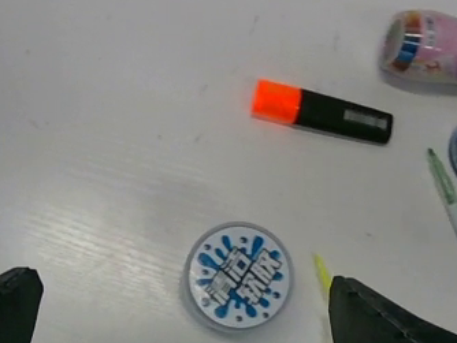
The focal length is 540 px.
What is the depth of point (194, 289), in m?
0.302
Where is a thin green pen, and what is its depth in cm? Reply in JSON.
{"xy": [453, 207], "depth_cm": 39.2}
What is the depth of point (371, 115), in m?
0.389
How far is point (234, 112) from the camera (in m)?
0.395
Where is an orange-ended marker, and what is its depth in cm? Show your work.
Position in the image: (282, 104)
Edges: (254, 97), (390, 130)
Size in the image = sqrt((390 - 254)**2 + (130 - 97)**2) = 140 px
Real size ~ 10.2 cm
Distance = focal length * real size / size in the image = 540 * 10.2 / 140 = 39.3 cm
